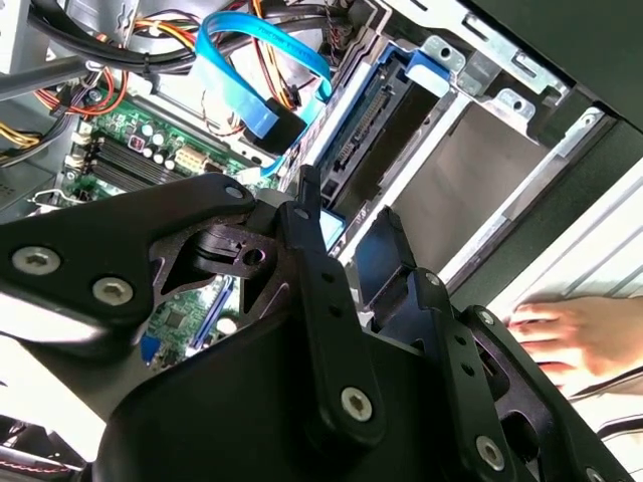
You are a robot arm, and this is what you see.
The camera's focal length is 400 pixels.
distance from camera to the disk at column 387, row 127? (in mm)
Roughly 163 millimeters from the viewpoint.
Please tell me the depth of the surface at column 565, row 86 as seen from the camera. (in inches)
It's 5.5 inches away.
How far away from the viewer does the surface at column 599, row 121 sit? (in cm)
Maybe 14.6 centimeters.
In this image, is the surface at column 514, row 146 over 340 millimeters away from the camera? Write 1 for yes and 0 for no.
0
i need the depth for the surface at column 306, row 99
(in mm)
285 millimeters or so.
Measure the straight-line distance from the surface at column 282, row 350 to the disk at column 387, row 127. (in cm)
Roughly 11.5 centimeters.
